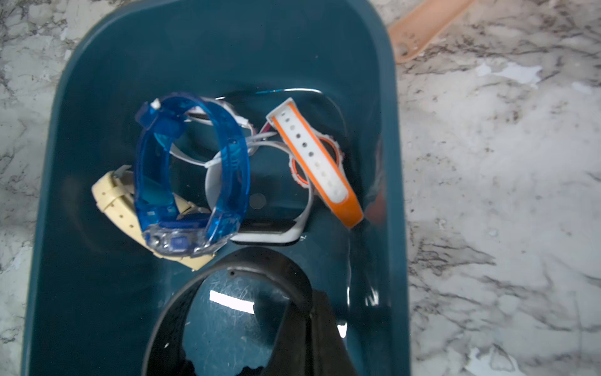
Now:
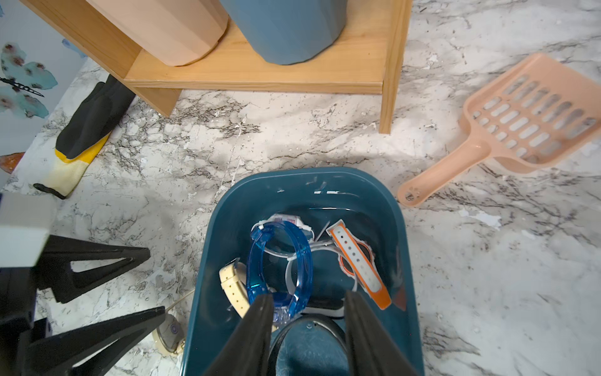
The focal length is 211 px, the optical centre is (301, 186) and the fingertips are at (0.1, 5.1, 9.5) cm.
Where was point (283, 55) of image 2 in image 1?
out of view
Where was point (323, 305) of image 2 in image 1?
[264, 228]
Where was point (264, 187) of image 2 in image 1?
[155, 38]
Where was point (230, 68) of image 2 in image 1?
out of view
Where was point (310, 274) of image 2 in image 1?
[246, 184]
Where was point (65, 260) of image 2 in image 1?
out of view
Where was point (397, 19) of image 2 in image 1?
out of view
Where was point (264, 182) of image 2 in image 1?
[150, 22]
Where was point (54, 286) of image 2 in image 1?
out of view
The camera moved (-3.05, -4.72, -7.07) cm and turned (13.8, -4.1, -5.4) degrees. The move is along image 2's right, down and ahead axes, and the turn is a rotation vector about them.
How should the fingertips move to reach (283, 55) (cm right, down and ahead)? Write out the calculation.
In image 1: out of view, so can't triangulate
Depth by eye ≈ 20.2 cm
Right of the camera ≈ -1.7 cm
Down from the camera ≈ -11.7 cm
From the fingertips = (right, down, depth) - fingertips = (-1.7, -11.7, 20.2) - (0.1, 5.1, 9.5) = (-1.8, -16.8, 10.7) cm
Would the fingertips close on that exact spot? no
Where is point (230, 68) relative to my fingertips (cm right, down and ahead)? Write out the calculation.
In image 1: out of view, so can't triangulate
Depth by eye ≈ 24.2 cm
Right of the camera ≈ -8.2 cm
Down from the camera ≈ -12.6 cm
From the fingertips = (right, down, depth) - fingertips = (-8.2, -12.6, 24.2) - (0.1, 5.1, 9.5) = (-8.3, -17.7, 14.7) cm
Would the fingertips close on that exact spot? no
